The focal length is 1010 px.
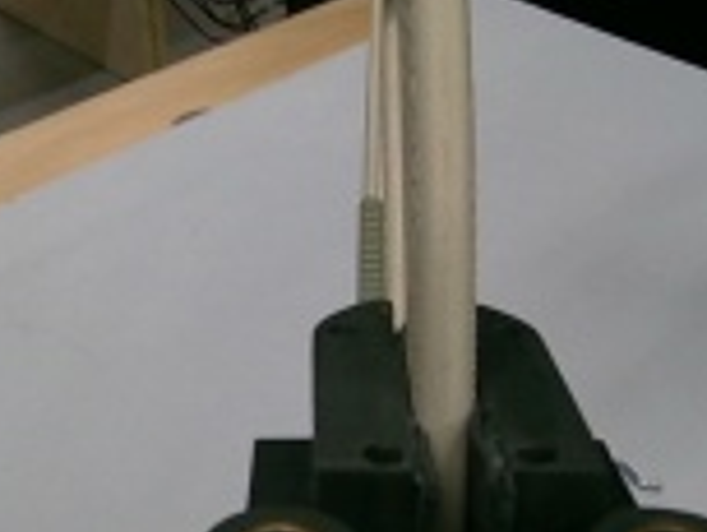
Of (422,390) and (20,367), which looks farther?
(20,367)

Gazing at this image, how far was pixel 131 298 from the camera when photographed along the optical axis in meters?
0.462

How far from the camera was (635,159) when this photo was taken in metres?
0.566

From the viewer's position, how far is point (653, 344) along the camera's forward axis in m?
0.443

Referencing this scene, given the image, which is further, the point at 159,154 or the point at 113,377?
the point at 159,154

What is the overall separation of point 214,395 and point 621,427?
16.5 centimetres

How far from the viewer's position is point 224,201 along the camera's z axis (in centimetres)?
52.8

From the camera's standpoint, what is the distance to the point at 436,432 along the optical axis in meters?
0.087

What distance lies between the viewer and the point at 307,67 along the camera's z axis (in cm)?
69.3

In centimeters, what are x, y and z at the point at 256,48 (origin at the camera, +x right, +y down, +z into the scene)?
(-6.9, -15.2, 71.7)

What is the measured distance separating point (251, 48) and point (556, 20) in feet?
0.698

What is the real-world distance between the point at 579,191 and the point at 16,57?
170.6 cm

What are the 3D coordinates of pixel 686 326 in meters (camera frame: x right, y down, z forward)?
(0.148, 0.027, 0.452)

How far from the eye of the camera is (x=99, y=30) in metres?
1.937

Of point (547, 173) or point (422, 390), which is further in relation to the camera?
point (547, 173)

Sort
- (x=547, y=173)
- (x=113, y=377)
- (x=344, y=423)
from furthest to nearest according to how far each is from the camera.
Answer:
(x=547, y=173) > (x=113, y=377) > (x=344, y=423)

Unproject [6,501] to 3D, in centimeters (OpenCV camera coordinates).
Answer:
(-12.9, 8.8, 36.4)

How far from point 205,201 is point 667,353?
0.796 feet

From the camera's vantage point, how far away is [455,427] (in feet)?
0.284

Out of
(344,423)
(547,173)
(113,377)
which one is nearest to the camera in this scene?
(344,423)

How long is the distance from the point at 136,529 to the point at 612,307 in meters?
0.237

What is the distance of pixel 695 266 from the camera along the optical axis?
48.9 cm

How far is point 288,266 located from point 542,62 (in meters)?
0.266
